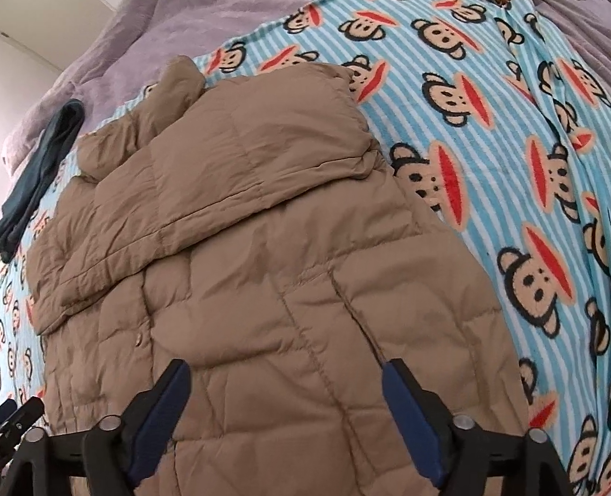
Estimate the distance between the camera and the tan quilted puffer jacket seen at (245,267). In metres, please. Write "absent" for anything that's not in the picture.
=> The range from the camera to the tan quilted puffer jacket seen at (245,267) is 0.215 m.
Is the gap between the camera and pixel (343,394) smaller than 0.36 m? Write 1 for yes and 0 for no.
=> 1
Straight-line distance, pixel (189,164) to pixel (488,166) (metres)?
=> Pixel (189,164) and pixel (488,166) sit about 0.265 m from each other.
